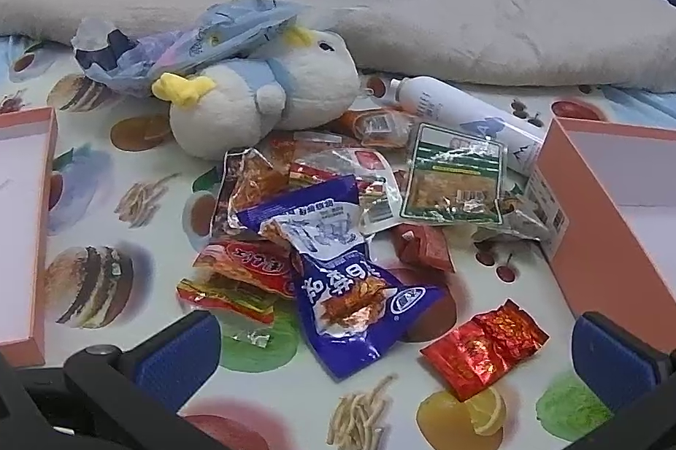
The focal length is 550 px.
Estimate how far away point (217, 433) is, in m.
0.33
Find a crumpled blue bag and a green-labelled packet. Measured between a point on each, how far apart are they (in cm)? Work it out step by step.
Crumpled blue bag: at (195, 42), depth ≈ 52.6 cm
Green-labelled packet: at (458, 173), depth ≈ 58.2 cm
Gap in the image plane ≈ 30.5 cm
Depth gap = 58.2 − 52.6 = 5.6 cm
Distance = √(gap in the image plane² + depth gap²) = √(30.5² + 5.6²) = 31.0 cm
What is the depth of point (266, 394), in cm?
36.9
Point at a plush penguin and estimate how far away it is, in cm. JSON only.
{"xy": [268, 93], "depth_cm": 52.0}
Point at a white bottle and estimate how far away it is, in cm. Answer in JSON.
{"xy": [465, 115], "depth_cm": 63.8}
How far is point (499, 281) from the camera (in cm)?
51.0
